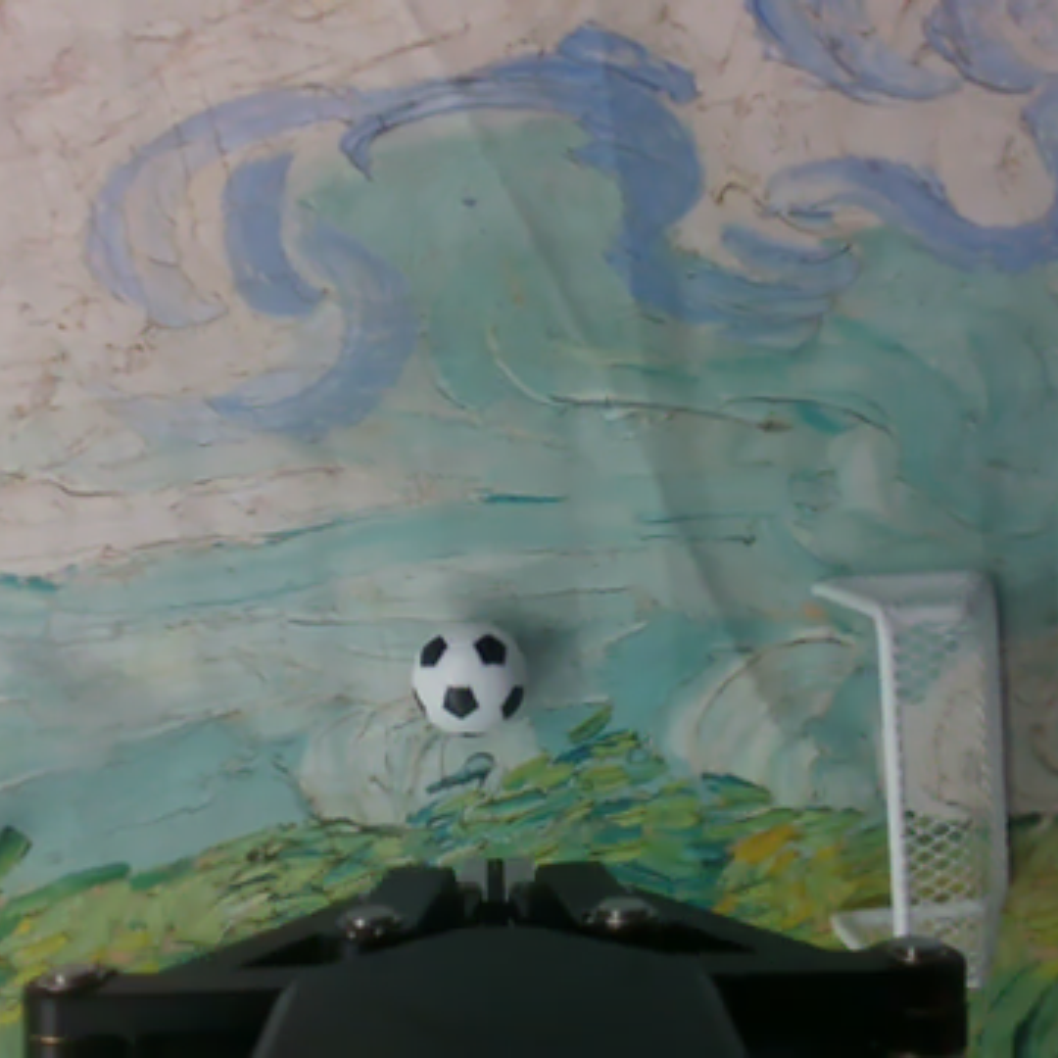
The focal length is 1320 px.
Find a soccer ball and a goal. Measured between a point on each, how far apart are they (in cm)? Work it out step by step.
Soccer ball: pixel (468, 671), depth: about 38.3 cm
Goal: pixel (927, 606), depth: about 36.7 cm
Offset in the image plane: about 12.9 cm
Depth offset = 38.3 - 36.7 = 1.6 cm
Distance = sqrt(offset in the image plane^2 + depth offset^2) = sqrt(12.9^2 + 1.6^2) = 13.0 cm
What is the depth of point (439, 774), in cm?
41.6
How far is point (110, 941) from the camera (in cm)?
41.0
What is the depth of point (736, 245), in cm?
41.4
